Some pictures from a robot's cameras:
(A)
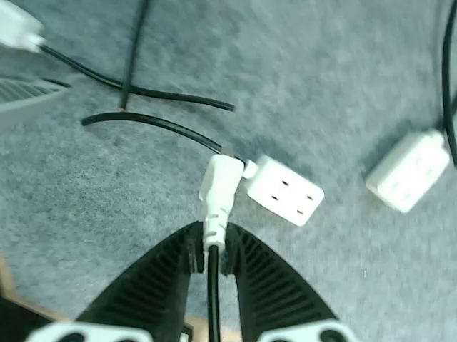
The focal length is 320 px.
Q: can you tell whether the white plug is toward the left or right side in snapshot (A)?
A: right
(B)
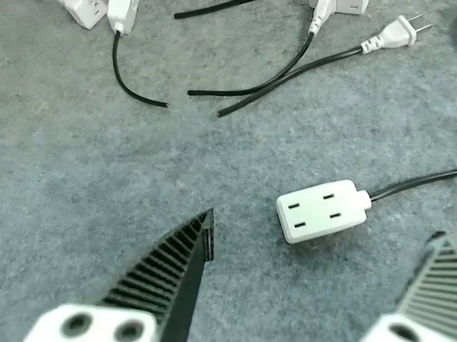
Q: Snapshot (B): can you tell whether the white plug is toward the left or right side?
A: right
